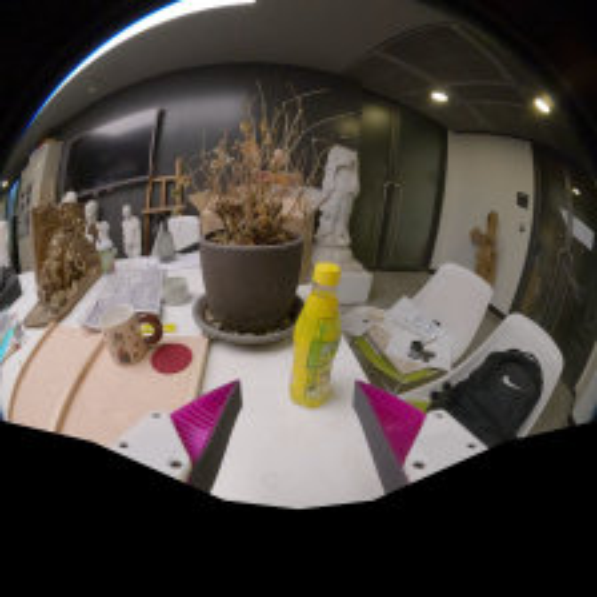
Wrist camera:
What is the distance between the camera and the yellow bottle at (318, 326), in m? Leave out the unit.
0.280
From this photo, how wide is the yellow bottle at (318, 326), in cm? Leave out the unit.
5.8
